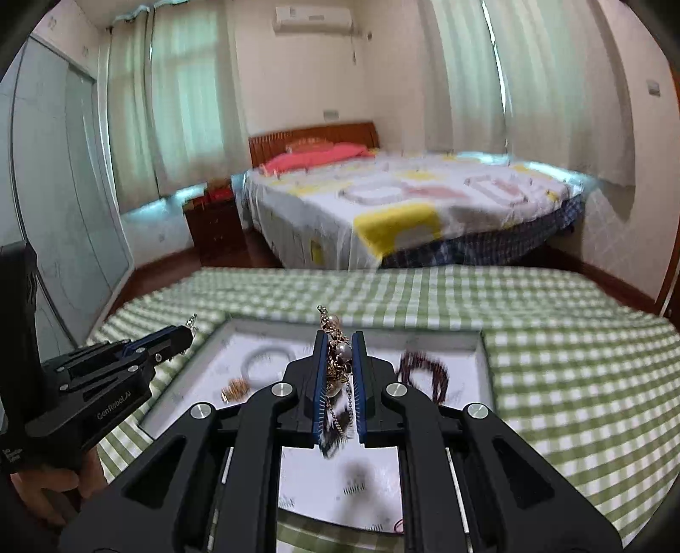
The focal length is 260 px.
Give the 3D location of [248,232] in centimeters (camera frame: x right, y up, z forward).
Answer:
(-86.3, 39.5, 233.2)

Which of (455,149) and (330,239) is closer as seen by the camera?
(330,239)

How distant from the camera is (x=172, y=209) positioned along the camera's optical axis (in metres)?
2.02

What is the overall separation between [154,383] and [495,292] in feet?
1.77

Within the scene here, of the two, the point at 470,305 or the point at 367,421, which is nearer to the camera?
the point at 367,421

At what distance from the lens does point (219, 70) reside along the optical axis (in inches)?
64.31

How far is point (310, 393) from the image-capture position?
0.255 ft

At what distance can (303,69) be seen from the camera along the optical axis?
80.75 inches

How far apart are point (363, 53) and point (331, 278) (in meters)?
2.99

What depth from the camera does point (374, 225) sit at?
52.8cm

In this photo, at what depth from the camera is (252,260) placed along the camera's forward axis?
188.3 cm

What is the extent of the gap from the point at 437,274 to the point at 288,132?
92.04 inches

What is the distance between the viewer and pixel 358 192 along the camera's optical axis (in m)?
0.76

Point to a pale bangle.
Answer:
[266,359]

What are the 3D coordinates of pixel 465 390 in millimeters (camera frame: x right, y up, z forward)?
(125, -116, 223)

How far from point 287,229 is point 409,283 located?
65.7 cm

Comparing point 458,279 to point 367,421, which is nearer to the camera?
point 367,421

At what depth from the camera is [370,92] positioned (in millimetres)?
2376
